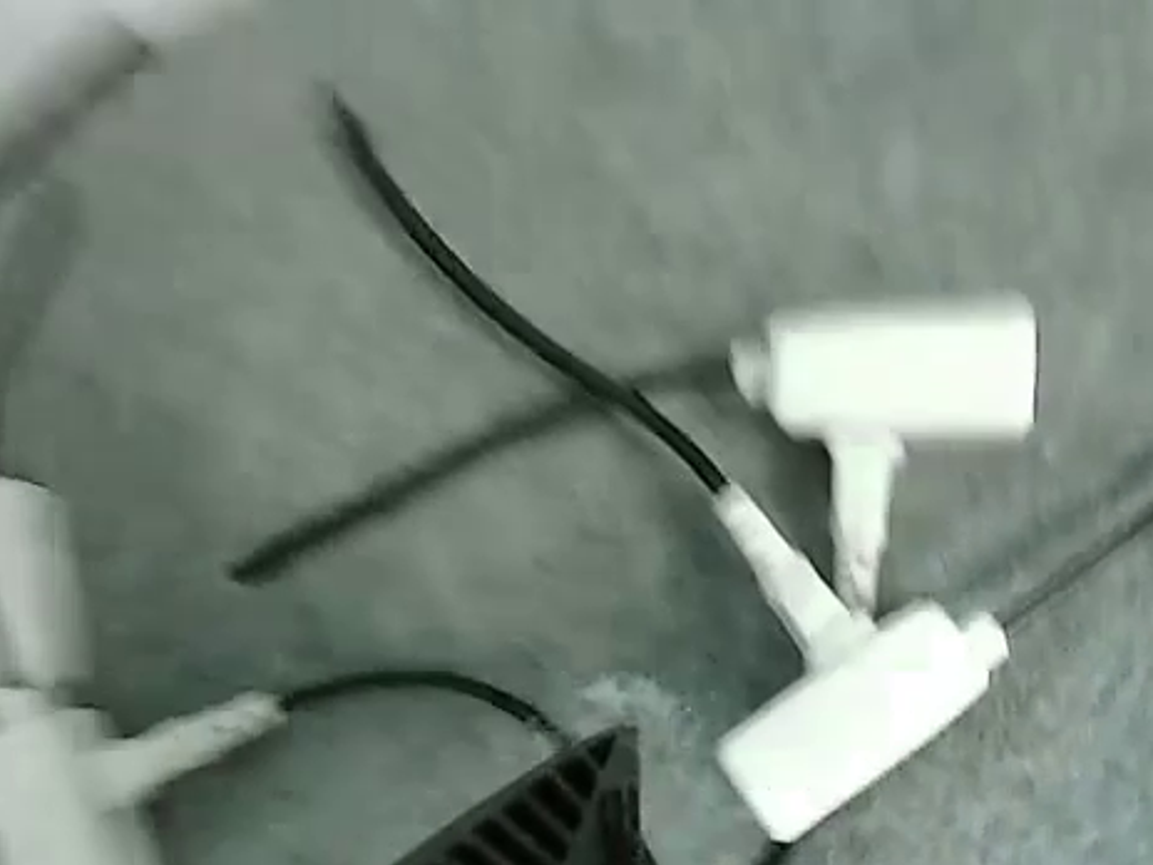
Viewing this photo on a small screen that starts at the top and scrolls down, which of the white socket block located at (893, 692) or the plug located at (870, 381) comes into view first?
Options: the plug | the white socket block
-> the plug
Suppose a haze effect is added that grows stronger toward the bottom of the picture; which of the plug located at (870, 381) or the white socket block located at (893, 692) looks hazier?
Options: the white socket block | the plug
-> the white socket block
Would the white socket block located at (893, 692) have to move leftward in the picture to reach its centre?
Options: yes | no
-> yes
